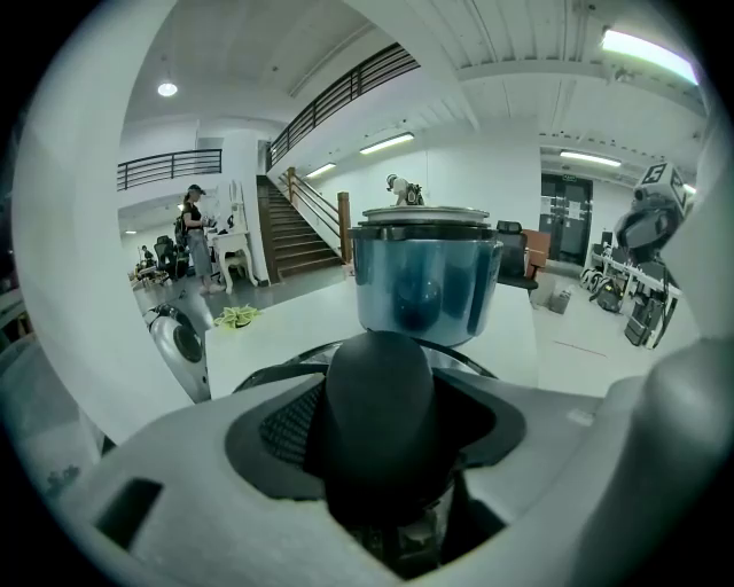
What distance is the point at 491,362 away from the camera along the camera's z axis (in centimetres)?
23.8

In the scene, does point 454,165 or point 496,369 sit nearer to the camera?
point 496,369

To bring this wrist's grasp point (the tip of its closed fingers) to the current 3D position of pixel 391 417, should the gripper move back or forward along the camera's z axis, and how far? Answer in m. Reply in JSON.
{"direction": "back", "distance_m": 0.035}

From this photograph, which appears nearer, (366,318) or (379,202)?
(366,318)

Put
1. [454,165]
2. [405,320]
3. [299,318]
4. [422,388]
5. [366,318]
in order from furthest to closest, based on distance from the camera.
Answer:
1. [454,165]
2. [299,318]
3. [366,318]
4. [405,320]
5. [422,388]

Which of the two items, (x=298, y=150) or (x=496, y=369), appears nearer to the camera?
(x=496, y=369)

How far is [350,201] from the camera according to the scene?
4290 millimetres

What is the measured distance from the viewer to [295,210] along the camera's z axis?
3773 mm

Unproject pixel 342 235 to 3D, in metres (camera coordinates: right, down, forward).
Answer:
(-0.529, -0.979, 2.960)

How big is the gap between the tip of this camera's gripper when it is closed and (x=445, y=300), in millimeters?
140

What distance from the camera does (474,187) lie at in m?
2.44

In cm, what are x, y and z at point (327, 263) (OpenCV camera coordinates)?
(-78.4, -48.5, 295.4)

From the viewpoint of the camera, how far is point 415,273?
0.21 m

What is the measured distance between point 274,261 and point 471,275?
96.66 inches

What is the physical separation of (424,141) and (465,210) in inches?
149.87

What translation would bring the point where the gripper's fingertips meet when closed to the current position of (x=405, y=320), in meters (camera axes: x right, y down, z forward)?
(0.039, -0.012, 0.129)

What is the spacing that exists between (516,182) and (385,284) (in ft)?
10.87

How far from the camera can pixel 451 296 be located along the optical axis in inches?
8.24

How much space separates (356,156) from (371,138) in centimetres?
88.7

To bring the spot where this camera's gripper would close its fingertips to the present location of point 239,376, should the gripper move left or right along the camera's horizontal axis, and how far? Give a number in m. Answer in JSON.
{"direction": "left", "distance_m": 0.217}

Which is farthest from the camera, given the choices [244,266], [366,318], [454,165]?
[454,165]

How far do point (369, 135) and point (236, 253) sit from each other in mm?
3329

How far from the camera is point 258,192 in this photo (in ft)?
5.79

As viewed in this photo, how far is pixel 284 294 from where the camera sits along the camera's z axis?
6.278 ft

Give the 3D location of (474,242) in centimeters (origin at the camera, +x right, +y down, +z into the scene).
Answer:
(12.1, -5.8, 18.5)

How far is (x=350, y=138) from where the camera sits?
9.566 ft

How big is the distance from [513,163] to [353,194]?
355.4cm
